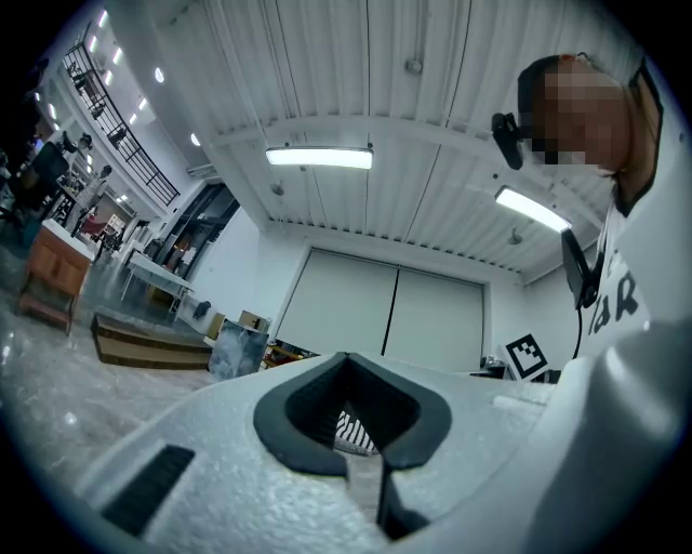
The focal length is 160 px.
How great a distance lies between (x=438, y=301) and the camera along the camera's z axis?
2.719 metres

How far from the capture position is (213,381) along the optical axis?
59.46 inches

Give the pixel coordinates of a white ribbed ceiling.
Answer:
(324, 66)

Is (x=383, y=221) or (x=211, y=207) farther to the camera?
(x=211, y=207)

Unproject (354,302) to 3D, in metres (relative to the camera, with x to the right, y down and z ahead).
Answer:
(0.148, 0.549, 2.805)

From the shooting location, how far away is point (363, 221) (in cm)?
271.4

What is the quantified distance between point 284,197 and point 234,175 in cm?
95.5

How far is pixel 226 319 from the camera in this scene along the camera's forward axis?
78.57 inches

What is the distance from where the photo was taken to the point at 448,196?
5.867ft

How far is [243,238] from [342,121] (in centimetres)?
322.4

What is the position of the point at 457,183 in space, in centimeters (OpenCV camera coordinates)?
(133.3, -104.1, 158.0)

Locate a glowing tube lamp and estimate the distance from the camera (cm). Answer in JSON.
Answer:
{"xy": [318, 158], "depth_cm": 146.0}

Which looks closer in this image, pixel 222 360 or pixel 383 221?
pixel 222 360

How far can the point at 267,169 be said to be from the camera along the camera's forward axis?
7.008 ft

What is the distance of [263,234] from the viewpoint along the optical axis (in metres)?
3.376

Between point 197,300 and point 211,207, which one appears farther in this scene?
point 211,207

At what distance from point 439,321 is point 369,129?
9.682 ft

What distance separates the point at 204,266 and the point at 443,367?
5.271 meters

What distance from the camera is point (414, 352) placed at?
2.386 meters
